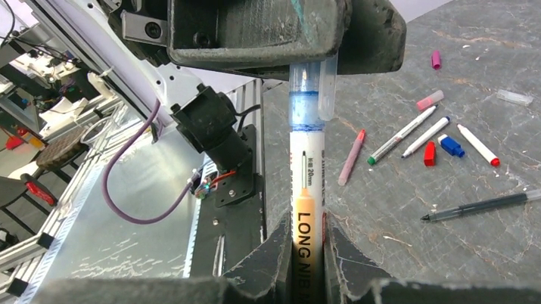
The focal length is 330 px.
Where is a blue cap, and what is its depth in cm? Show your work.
Location: (449, 145)
Edge pixels: (441, 136), (462, 157)
Apparent size = sqrt((462 - 441)^2 + (157 - 136)^2) = 30 px
Actual size ≈ 3.8 cm
Distance from the camera = focal length * actual size / apparent size = 330 * 3.8 / 30 = 41.8 cm
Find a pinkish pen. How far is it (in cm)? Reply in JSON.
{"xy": [351, 156], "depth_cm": 46.4}
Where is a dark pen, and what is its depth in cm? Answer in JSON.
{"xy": [484, 205], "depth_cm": 33.6}
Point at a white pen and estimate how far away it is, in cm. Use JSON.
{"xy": [306, 189], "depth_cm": 10.1}
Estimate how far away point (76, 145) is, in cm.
139.0
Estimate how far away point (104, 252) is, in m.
0.577
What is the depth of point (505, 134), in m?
0.387
